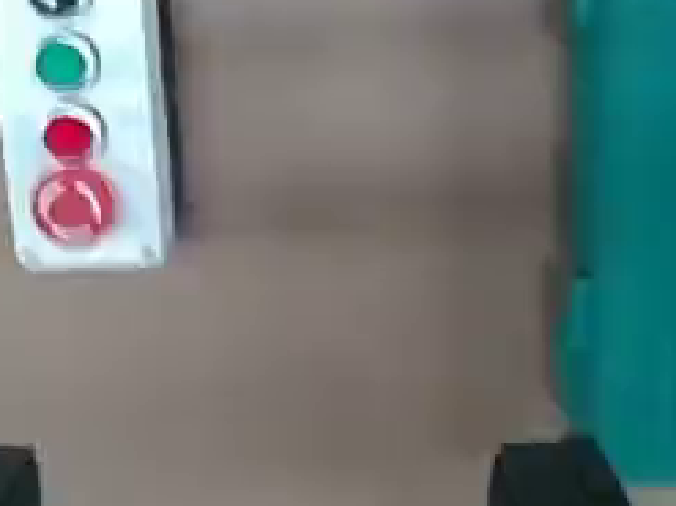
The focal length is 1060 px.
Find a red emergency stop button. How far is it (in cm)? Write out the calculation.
Pixel: (72, 198)
Edge pixels: (34, 206), (116, 206)
Size in pixels = 116 - 34 = 82 px
True size ≈ 3.7 cm
Depth = focal length * true size / size in pixels = 1060 * 3.7 / 82 = 47.8 cm
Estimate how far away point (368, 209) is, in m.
0.563
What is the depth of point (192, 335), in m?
0.586
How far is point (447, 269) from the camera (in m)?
0.569
